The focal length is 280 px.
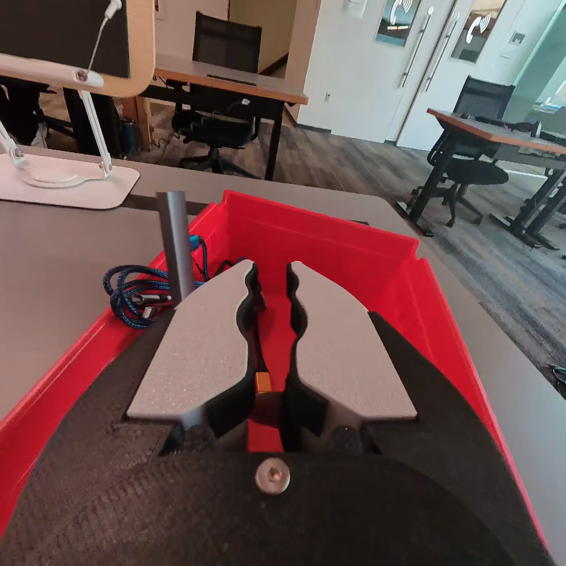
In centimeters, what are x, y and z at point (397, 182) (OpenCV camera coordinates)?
(127.5, -111.7, 318.4)

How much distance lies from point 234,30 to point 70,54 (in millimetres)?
2103

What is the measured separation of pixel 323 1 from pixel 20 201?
4622mm

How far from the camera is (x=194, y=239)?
0.225 m

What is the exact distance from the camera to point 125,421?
61 millimetres

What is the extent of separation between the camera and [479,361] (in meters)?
0.331

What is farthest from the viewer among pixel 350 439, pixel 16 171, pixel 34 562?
pixel 16 171

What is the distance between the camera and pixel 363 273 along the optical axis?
32.7 cm

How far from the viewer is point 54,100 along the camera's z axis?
2.878 metres

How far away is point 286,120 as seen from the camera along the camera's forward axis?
4.622m

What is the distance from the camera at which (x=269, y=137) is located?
3655mm

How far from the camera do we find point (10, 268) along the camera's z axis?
291 mm

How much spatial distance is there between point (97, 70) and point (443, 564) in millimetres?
491

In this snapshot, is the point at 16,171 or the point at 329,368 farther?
the point at 16,171

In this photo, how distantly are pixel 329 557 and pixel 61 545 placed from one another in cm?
3.9

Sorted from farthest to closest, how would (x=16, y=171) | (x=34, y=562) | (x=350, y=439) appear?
1. (x=16, y=171)
2. (x=350, y=439)
3. (x=34, y=562)

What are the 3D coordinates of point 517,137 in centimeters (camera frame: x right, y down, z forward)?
(145.3, -90.1, 179.9)

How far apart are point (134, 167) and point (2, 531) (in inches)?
22.34

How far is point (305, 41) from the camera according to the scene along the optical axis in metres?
4.020

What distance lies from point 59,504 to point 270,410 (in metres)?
0.176

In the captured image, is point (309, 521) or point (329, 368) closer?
point (309, 521)

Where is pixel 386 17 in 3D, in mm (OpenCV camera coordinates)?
(1312, -3392, 3643)

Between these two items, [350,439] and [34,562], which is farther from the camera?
[350,439]
